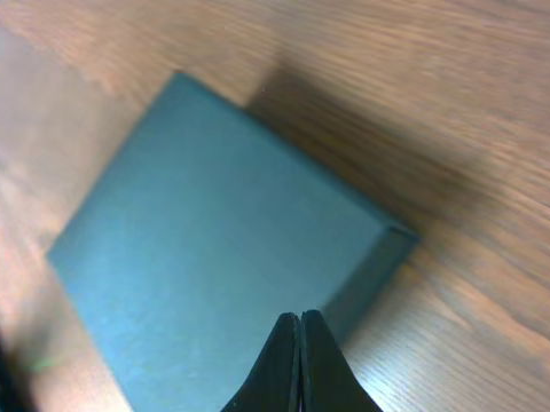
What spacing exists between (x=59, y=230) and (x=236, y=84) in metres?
0.313

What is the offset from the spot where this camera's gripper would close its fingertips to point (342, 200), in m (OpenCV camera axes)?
(0.030, -0.037, 0.098)

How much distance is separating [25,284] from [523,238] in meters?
0.581

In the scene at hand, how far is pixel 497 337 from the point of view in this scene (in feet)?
0.708

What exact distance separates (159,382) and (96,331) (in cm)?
6.7

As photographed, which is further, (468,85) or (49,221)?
(49,221)

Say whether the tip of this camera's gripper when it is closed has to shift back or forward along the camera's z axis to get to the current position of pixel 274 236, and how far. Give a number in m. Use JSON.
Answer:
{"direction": "forward", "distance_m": 0.117}

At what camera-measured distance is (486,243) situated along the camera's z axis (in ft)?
0.741

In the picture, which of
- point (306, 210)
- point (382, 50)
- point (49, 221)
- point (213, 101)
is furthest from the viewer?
point (49, 221)

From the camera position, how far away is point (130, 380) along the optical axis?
0.795ft

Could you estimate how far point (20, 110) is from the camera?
0.605 meters

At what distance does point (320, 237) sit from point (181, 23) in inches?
13.38

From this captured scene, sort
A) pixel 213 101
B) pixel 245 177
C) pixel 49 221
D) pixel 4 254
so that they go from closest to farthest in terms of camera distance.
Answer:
pixel 245 177, pixel 213 101, pixel 49 221, pixel 4 254

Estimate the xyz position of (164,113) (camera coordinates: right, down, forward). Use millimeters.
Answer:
(-82, -69, 281)

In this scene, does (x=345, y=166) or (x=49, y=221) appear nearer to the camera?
(x=345, y=166)

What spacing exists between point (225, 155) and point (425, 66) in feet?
0.520

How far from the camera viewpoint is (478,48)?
24.5 cm

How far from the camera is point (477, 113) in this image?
0.240m

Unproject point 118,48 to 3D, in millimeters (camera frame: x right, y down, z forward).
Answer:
(-198, -201, 480)

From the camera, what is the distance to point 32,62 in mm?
604

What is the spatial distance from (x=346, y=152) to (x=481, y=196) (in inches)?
4.00

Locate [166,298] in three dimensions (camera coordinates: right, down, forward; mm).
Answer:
(-69, 59, 244)

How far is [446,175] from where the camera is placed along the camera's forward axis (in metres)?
0.245

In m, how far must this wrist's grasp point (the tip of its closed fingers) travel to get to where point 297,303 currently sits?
0.105

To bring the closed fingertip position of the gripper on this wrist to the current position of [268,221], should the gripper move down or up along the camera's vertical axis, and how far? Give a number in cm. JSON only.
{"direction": "up", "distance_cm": 2.5}

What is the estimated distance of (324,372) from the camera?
6.5 centimetres

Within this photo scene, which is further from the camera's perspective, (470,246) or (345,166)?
(345,166)
